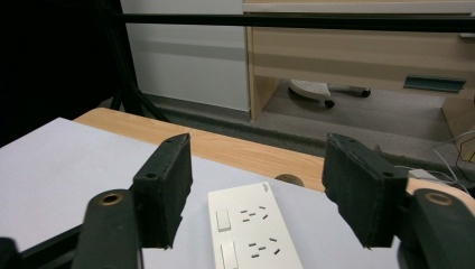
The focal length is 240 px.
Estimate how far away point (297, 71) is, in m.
1.38
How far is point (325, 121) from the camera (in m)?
1.63
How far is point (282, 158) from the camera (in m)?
0.43
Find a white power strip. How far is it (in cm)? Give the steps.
Position in the image: (252, 244)
Edges: (211, 234), (285, 225)
Span in pixels = √((285 − 211)² + (234 − 225)²) = 75 px
Physical span ≈ 8.4 cm
Depth = focal length × physical span / span in pixels = 240 × 8.4 / 75 = 26.9 cm
